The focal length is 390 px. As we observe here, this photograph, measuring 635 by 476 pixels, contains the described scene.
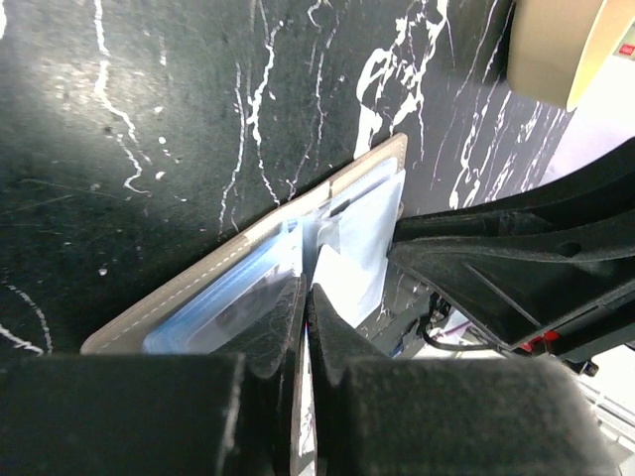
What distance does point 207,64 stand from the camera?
0.096 meters

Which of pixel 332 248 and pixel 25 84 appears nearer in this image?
pixel 25 84

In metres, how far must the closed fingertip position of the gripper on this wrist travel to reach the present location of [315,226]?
0.025

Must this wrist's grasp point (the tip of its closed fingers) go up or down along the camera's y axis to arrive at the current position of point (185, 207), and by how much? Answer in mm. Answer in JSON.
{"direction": "up", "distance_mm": 28}

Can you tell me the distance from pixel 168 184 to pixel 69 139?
1.06 inches

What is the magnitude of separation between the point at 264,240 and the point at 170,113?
0.189ft

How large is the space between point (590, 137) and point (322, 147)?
1.998 ft

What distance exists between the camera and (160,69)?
88mm

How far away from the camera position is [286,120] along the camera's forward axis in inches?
4.93

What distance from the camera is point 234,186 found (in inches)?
4.80

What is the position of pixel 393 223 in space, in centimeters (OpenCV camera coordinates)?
(4.2, -0.9, 19.8)

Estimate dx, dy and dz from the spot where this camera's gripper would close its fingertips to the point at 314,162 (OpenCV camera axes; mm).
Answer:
(3, -48, -2)

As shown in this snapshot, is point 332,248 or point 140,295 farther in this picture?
point 332,248

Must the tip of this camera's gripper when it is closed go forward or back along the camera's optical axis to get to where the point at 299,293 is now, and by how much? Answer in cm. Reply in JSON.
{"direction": "back", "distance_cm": 1.8}

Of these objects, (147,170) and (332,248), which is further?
(332,248)

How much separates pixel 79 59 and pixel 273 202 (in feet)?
0.247

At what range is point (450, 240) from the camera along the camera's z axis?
188mm

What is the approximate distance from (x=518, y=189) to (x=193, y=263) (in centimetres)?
48.7

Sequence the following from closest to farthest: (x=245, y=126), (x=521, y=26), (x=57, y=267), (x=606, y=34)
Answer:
(x=57, y=267) < (x=245, y=126) < (x=521, y=26) < (x=606, y=34)

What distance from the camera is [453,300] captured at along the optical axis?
0.668 ft

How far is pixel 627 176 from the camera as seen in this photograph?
169 millimetres

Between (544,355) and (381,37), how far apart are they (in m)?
0.169

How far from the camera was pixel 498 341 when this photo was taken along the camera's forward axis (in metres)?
0.199

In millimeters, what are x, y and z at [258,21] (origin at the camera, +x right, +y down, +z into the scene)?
(-14, -57, 100)

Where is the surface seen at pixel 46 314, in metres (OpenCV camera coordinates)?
(-0.065, 0.018, 0.094)

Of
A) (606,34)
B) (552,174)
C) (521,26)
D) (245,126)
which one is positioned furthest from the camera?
(552,174)

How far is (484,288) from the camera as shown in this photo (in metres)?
0.197
